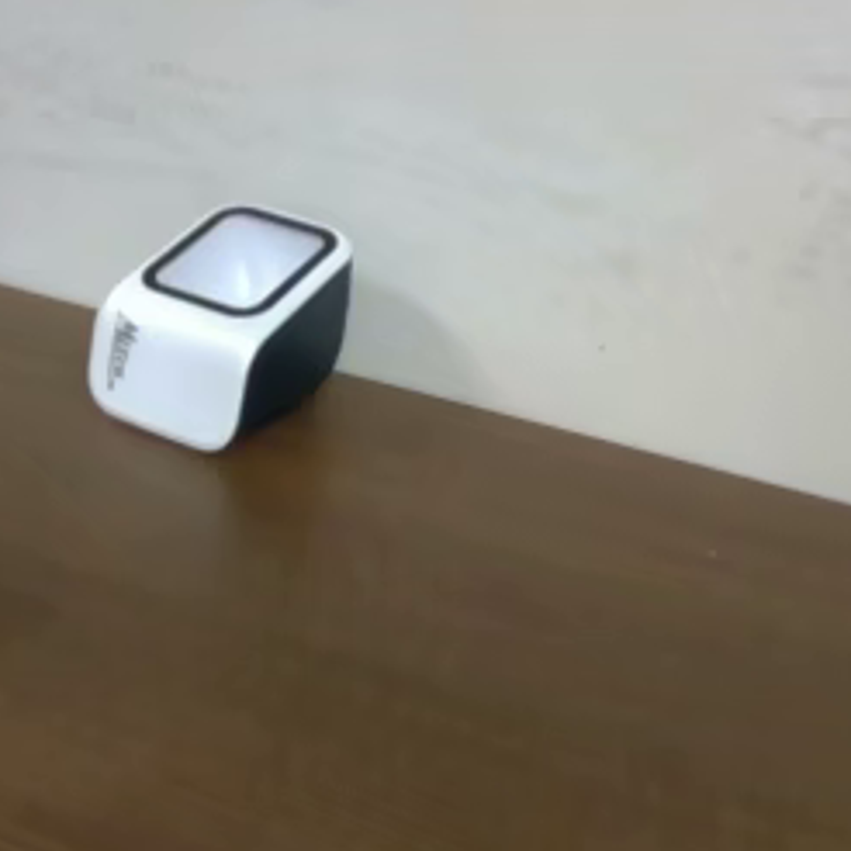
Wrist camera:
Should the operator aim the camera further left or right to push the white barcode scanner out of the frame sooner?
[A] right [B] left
[A]
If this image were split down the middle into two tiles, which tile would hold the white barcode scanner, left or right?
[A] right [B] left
[B]
